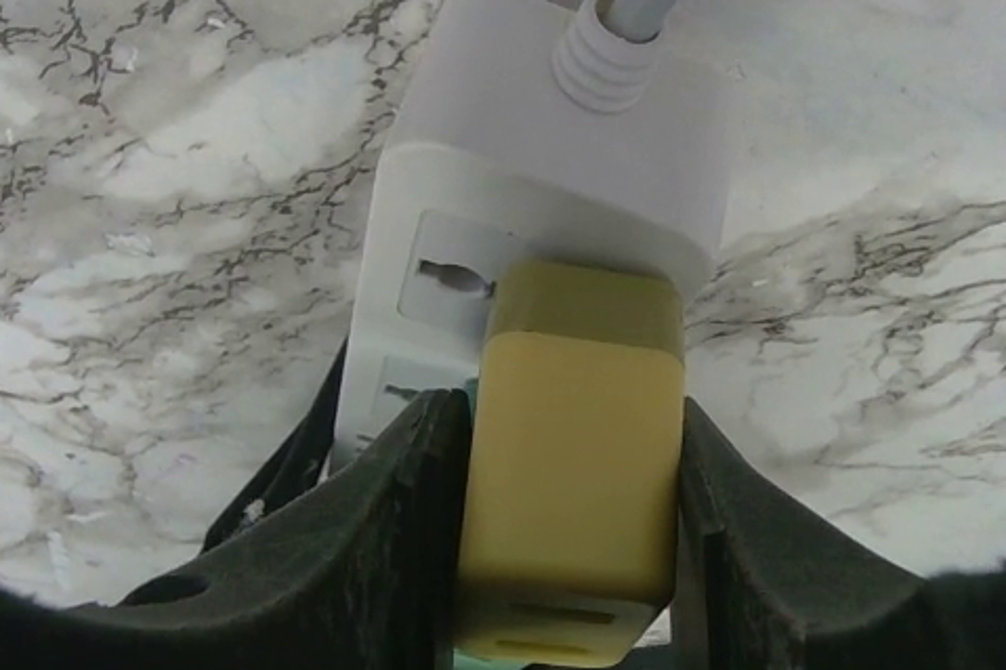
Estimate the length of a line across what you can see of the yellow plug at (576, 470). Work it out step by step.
Real size ≈ 5.5 cm
Edges: (555, 664), (599, 270)
Size in the image = sqrt((599 - 555)^2 + (664 - 270)^2) = 396 px
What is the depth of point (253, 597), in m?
0.070
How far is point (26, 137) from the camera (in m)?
0.195
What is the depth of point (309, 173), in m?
0.201
